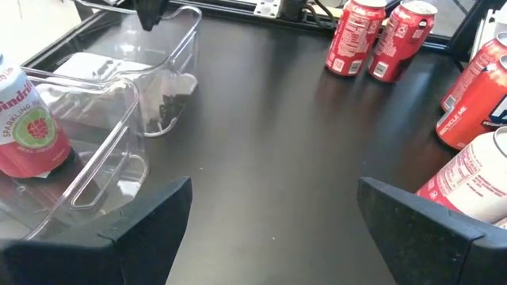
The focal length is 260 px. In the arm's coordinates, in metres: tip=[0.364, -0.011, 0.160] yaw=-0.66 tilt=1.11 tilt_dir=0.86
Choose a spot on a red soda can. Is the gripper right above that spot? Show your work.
Red soda can: at (34, 141)
Where the gripper would land: below the image
Offset right in the image ≈ -0.215 m
Offset up in the image ≈ 0.112 m
Image right, in the arm's axes = (cos(yaw), sin(yaw)) = (cos(-0.66), sin(-0.66)) = (0.790, -0.613)
Image up, in the arm's axes = (-sin(yaw), cos(yaw)) = (0.613, 0.790)
Move = offset right × image right + offset up × image up = -0.215 × (0.790, -0.613) + 0.112 × (0.613, 0.790) = (-0.101, 0.220) m
Goal = tip + move = (0.364, -0.011) + (-0.101, 0.220) = (0.263, 0.209) m
Length of the move = √((-0.101)² + 0.220²) = 0.242 m
Lined up (within 0.02 m)? 0.242 ≥ 0.02, so no
